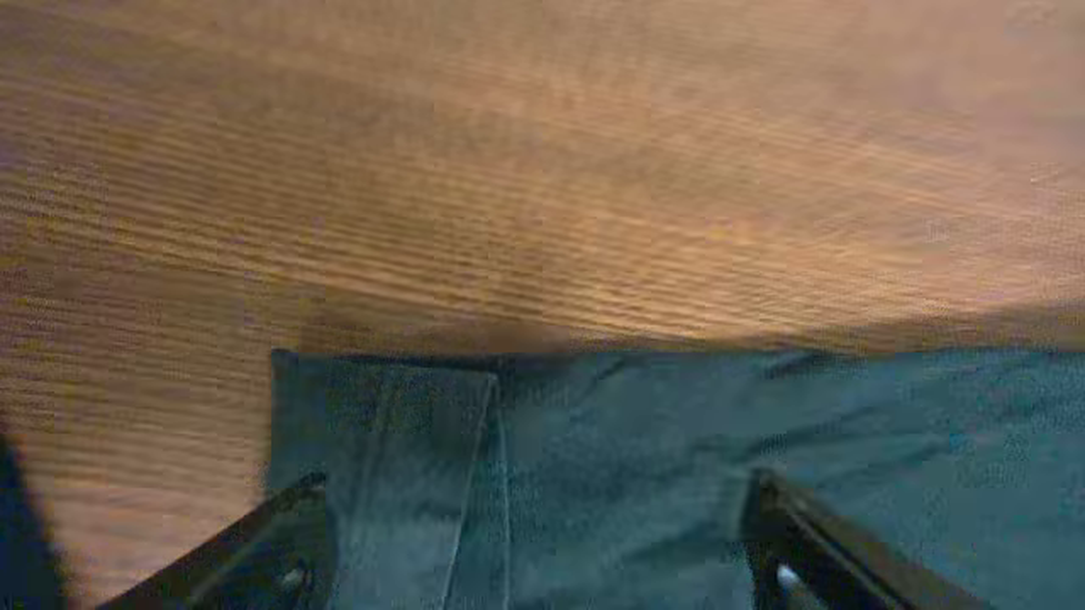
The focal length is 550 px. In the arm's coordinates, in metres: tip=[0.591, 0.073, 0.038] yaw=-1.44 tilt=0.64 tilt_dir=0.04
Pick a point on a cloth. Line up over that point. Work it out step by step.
Cloth: pixel (539, 473)
Spot straight below the gripper: (528, 474)
Error right in the picture ≈ 0.003 m
Error up in the picture ≈ 0.000 m
Picture right, in the arm's axes = (cos(yaw), sin(yaw)) = (cos(-1.44), sin(-1.44)) = (0.130, -0.991)
Picture up, in the arm's axes = (-sin(yaw), cos(yaw)) = (0.991, 0.130)
Move = error right × picture right + error up × picture up = 0.003 × (0.130, -0.991) + 0.000 × (0.991, 0.130) = (0.000, -0.003) m
Target = tip + move = (0.591, 0.073) + (0.000, -0.003) = (0.591, 0.070) m
Length of the move = √(0.000² + (-0.003)²) = 0.003 m
Lined up to begin with (within 0.02 m)? 0.003 < 0.02, so yes
